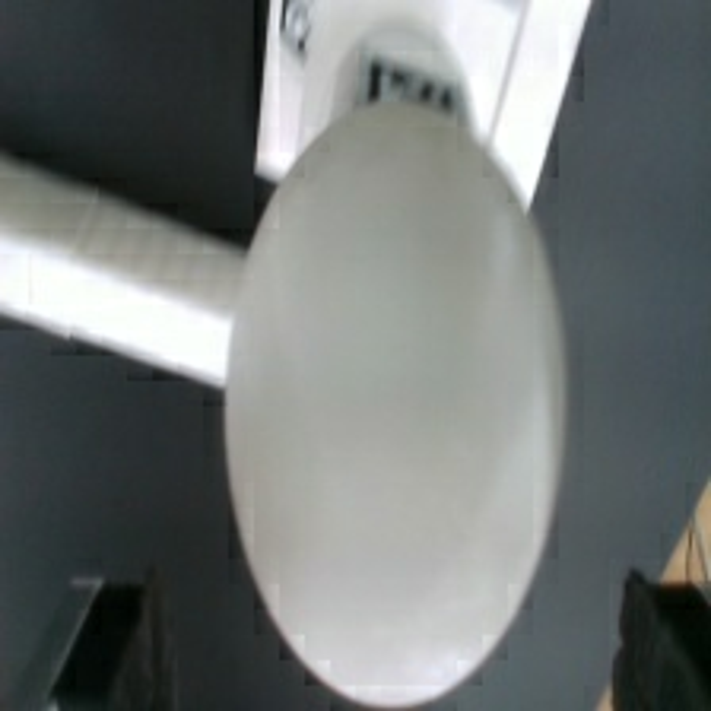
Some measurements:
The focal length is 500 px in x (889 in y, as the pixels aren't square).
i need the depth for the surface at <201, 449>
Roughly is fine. 292 mm.
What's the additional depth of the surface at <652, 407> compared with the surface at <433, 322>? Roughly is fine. 184 mm.
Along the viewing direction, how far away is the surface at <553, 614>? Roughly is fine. 356 mm.
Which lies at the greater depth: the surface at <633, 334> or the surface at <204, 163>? The surface at <633, 334>.
